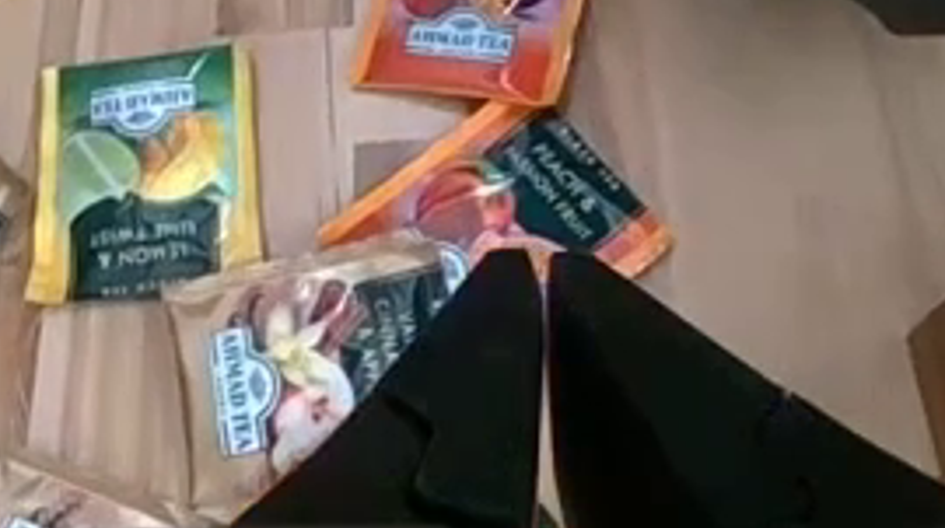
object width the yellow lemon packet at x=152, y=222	6.3 cm
